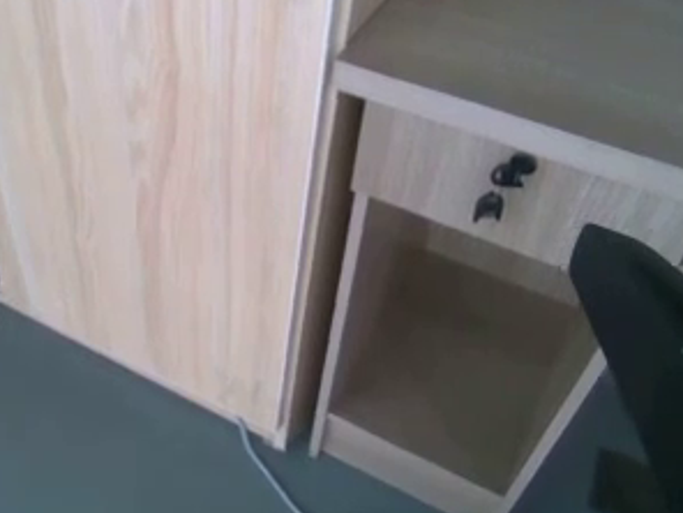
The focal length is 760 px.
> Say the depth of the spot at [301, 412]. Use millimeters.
990 millimeters
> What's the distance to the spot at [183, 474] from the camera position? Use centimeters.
99.6 centimeters
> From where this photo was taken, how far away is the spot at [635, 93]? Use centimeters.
63.0 centimeters
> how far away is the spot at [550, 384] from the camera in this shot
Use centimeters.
99.3 centimeters
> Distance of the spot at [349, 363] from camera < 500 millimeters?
no
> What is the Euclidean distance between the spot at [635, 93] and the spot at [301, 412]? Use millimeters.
556 millimeters
